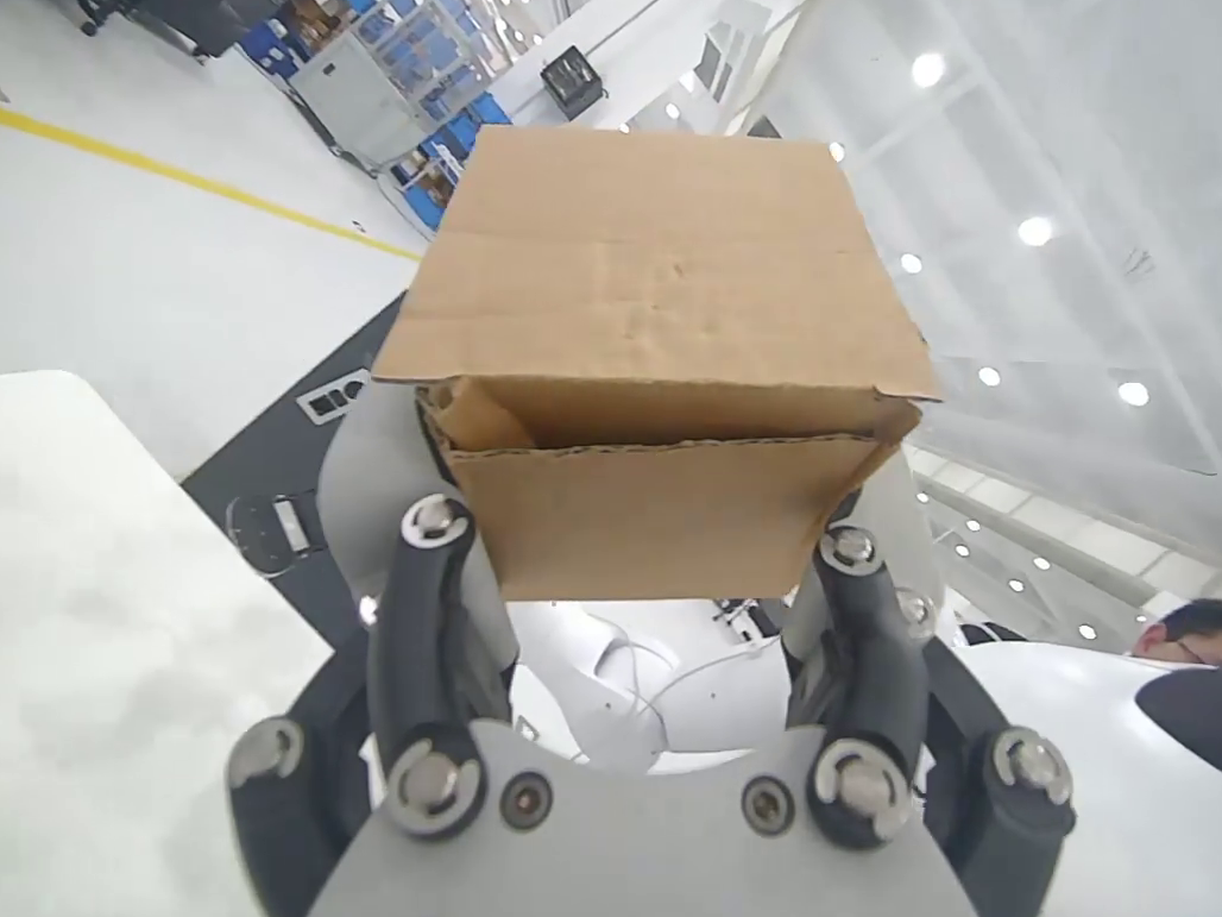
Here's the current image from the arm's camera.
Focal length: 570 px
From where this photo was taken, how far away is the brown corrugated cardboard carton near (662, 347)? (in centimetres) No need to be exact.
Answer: Depth: 9 centimetres.
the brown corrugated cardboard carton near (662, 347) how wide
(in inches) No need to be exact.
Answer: Around 3 inches across.
